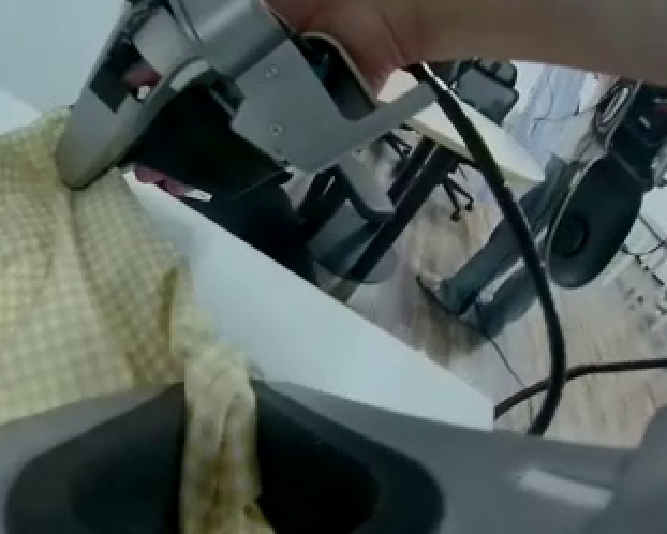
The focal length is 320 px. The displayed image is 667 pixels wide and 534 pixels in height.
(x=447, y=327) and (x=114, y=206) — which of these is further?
(x=447, y=327)

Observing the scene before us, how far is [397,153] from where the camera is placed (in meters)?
2.837

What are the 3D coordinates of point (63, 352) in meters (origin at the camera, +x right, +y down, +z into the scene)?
(-0.115, 0.043, 0.109)

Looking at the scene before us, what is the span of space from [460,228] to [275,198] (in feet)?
6.149

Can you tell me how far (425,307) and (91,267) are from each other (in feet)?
5.200

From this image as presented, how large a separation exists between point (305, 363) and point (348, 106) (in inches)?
5.20

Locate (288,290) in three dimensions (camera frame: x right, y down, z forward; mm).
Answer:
(-28, 15, 206)

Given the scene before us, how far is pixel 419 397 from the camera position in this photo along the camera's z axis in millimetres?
205

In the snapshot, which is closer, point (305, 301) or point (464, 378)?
point (305, 301)

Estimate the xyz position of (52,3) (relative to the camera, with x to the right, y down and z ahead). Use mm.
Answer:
(-490, -508, 331)

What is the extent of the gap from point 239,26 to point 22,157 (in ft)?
0.442

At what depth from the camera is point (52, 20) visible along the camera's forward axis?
0.354 m

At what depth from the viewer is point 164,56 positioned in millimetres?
95

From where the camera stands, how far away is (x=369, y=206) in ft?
1.930

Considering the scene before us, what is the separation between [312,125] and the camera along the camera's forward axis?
10.7 cm

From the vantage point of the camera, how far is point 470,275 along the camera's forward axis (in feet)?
5.257

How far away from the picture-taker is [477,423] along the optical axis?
8.45 inches

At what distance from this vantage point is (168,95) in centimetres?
10.7

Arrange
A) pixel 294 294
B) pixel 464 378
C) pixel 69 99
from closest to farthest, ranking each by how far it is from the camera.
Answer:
pixel 294 294 → pixel 69 99 → pixel 464 378

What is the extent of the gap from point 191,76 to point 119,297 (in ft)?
0.338

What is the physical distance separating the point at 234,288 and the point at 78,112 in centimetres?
12.9

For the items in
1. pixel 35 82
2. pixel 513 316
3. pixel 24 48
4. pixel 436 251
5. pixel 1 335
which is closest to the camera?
pixel 1 335
